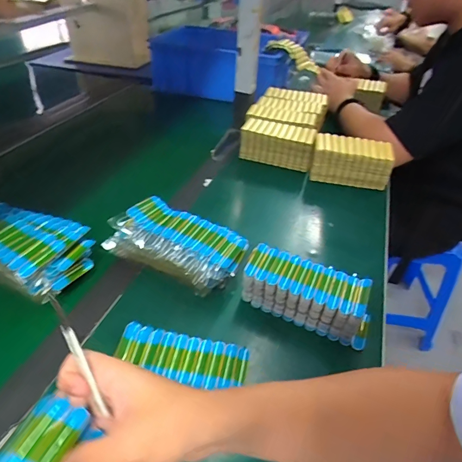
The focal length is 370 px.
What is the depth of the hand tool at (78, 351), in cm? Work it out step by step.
Edges: (51, 294), (105, 417)
Real span across the line of sight ~ 10.1 cm
Span in pixels = sqrt((105 - 51)**2 + (417 - 294)**2) = 134 px
Distance from the camera = focal length * real span / span in pixels = 370 * 10.1 / 134 = 27.9 cm
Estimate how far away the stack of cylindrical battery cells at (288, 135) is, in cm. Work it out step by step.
Edges: (290, 89), (273, 166)
Real span across the line of sight ~ 18.8 cm
Span in pixels = sqrt((290 - 273)**2 + (166 - 89)**2) = 79 px
Distance from the camera = focal length * real span / span in pixels = 370 * 18.8 / 79 = 88.1 cm
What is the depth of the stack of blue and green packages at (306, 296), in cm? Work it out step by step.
Edges: (243, 274), (369, 317)
Real span across the line of sight ~ 17.8 cm
Span in pixels = sqrt((369 - 243)**2 + (317 - 274)**2) = 133 px
Distance from the camera = focal length * real span / span in pixels = 370 * 17.8 / 133 = 49.5 cm
